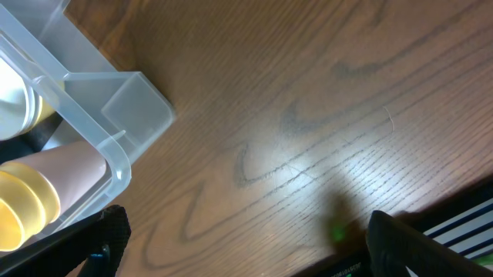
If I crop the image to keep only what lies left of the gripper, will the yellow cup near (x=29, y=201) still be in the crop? Yes
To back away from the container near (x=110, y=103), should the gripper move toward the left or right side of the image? Right
